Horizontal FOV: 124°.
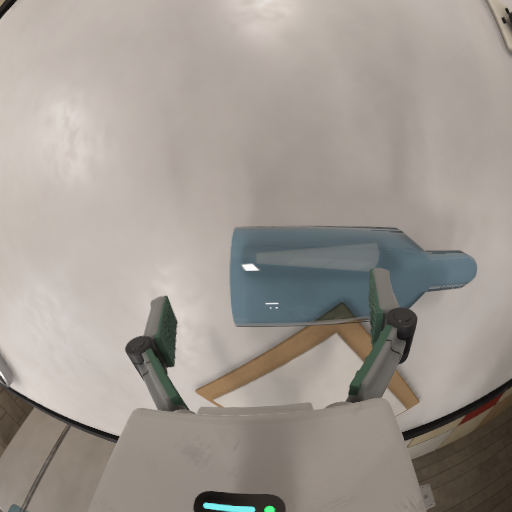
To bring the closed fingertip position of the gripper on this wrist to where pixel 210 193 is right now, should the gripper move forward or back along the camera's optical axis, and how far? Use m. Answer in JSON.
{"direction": "forward", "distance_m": 0.075}

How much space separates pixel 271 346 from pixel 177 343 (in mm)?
133

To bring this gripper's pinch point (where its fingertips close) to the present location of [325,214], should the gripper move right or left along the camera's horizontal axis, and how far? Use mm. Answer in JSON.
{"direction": "right", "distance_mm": 63}

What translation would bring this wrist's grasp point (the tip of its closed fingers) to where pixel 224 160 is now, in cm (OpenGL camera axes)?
(-3.9, 12.3, -6.2)

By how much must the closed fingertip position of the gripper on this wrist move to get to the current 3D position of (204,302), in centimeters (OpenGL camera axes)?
(-7.0, -2.7, -12.2)

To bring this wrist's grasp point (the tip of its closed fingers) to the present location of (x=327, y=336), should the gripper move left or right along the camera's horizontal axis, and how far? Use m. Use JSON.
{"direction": "right", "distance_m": 0.083}

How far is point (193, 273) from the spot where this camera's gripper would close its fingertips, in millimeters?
135

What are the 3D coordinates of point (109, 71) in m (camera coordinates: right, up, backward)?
(-0.173, 0.217, -0.178)

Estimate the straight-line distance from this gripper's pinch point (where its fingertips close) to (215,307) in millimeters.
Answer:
140

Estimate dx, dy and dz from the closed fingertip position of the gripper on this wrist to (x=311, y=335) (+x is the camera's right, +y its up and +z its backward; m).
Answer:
(0.061, -0.070, -0.122)

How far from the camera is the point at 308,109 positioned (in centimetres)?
19.4

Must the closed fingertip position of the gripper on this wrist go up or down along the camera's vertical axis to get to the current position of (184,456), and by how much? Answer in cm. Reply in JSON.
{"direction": "down", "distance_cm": 2.0}

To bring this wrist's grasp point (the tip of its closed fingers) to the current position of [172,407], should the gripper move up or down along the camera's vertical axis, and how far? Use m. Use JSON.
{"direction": "down", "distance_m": 0.030}

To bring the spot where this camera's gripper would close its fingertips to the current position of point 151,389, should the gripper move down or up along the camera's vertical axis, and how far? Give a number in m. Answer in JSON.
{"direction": "down", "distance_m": 0.030}

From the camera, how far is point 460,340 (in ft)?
0.943

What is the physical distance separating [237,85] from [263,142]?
0.066 metres

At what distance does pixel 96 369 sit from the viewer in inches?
14.20

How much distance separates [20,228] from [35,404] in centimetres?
94.7

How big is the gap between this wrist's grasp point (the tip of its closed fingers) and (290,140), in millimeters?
151

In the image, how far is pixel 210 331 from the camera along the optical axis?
294 mm
